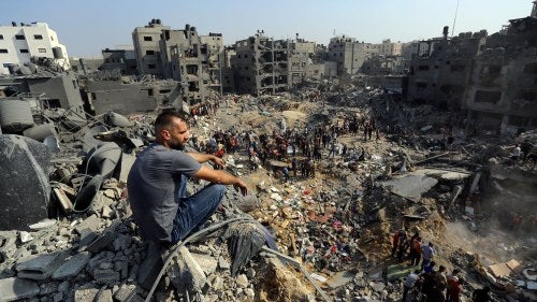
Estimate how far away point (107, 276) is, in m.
3.752
